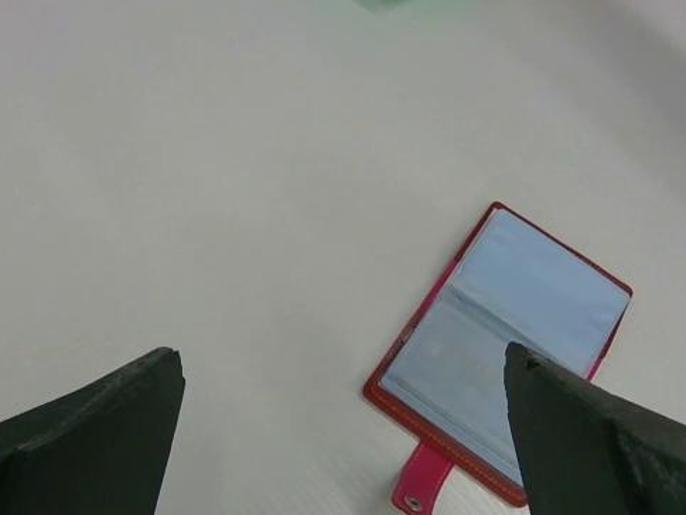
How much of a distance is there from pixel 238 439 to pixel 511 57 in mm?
336

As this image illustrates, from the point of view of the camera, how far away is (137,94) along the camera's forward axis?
36.5 cm

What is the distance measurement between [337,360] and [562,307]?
13.6 centimetres

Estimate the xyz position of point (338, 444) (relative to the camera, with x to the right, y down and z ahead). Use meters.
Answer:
(-0.002, 0.098, 0.284)

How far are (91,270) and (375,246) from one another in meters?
0.165

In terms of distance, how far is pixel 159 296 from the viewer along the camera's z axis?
30.6 centimetres

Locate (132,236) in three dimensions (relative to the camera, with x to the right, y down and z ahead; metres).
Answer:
(-0.123, -0.012, 0.320)

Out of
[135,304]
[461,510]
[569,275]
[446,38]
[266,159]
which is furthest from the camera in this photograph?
[446,38]

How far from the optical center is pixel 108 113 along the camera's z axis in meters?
0.356

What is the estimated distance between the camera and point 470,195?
14.30 inches

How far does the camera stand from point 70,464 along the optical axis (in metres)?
0.087

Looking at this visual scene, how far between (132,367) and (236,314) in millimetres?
183

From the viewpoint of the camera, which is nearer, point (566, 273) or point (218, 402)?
point (218, 402)

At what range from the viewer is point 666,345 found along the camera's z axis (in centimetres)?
33.4

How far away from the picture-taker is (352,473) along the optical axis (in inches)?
10.96

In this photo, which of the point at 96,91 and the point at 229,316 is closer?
the point at 229,316

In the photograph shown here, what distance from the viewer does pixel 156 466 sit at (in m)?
0.126

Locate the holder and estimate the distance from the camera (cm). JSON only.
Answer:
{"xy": [478, 353], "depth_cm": 30.7}
